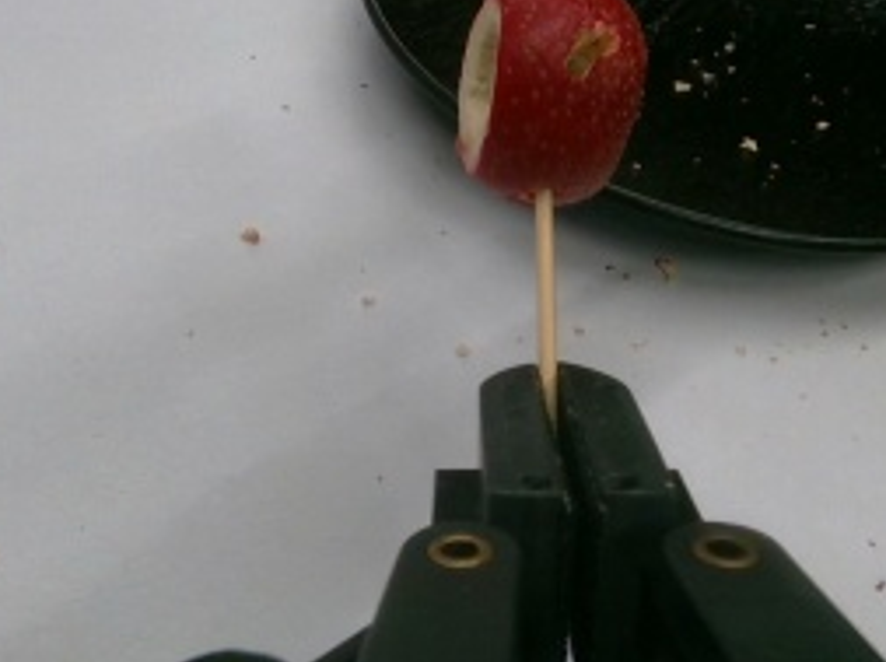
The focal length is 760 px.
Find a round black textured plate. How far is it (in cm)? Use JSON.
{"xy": [863, 120], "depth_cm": 21.0}
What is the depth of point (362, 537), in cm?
13.6
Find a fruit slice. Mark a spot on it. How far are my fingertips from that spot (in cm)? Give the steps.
Where the fingertips would meet: at (534, 436), depth ~ 11.4 cm
Fruit slice: at (555, 50), depth ~ 9.3 cm
Ahead = object depth - fingertip depth = 9.3 - 11.4 = -2.1 cm
Right of the fingertips ~ 0.1 cm
Down from the fingertips ~ -4.9 cm
Total distance = sqrt(ahead**2 + right**2 + down**2) = sqrt((-2.1)**2 + 0.1**2 + (-4.9)**2) = 5.3 cm
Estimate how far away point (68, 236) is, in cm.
16.7
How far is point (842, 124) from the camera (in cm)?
20.8
